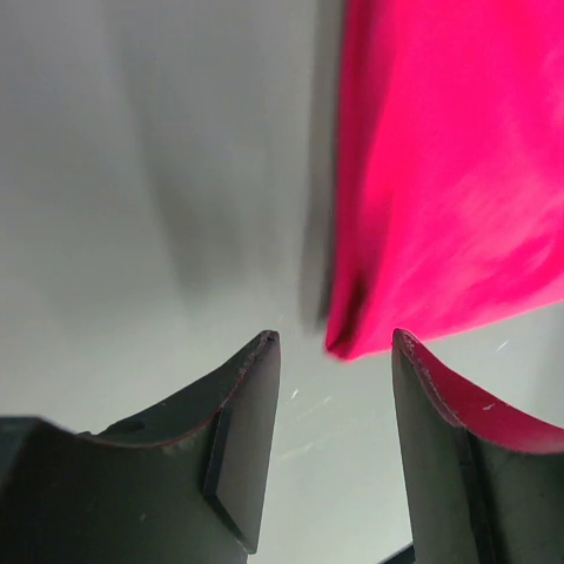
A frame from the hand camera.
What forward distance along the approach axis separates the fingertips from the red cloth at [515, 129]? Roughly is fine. Approximately 8 centimetres.
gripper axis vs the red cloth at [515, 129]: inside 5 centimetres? no
